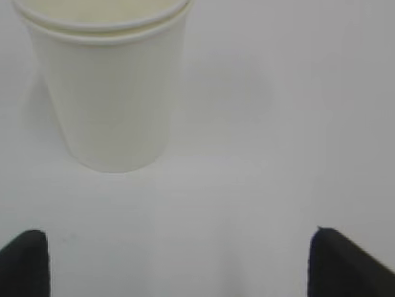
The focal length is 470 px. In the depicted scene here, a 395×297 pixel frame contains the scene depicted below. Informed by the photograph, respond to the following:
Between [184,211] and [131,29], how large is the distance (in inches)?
3.30

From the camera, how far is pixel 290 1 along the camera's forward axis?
351mm

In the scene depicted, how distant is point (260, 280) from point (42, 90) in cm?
15.8

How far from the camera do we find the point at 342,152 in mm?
241

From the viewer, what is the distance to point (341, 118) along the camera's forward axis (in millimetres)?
260

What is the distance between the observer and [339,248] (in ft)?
0.35

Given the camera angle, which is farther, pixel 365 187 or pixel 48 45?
pixel 365 187

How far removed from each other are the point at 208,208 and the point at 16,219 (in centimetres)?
8.3

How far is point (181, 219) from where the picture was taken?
20.5 centimetres

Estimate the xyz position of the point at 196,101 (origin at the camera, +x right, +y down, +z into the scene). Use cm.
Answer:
(-0.1, -2.7, 26.4)

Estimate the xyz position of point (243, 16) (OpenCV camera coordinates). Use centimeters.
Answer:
(3.2, -9.2, 33.2)

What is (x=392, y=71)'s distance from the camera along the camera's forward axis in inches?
11.58

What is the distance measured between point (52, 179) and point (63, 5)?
78 mm

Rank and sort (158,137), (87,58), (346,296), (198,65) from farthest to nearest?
(198,65) → (158,137) → (87,58) → (346,296)

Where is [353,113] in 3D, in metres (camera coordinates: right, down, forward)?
(0.085, -0.019, 0.263)

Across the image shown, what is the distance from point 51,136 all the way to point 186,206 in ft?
0.27

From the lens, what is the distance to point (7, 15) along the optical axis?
0.32m

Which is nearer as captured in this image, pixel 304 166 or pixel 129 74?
pixel 129 74

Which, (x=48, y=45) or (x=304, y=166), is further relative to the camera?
(x=304, y=166)

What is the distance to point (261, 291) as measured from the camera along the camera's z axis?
184 millimetres

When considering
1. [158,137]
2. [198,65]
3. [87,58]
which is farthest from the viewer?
[198,65]

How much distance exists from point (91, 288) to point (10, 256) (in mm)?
85

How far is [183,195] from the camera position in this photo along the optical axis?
0.704ft
